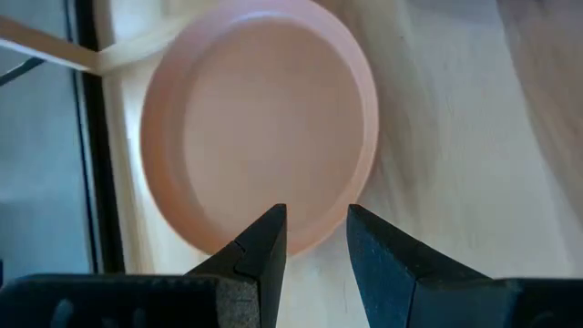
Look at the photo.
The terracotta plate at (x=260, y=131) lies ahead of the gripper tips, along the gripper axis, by 11.8 cm.
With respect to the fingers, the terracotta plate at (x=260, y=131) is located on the left.
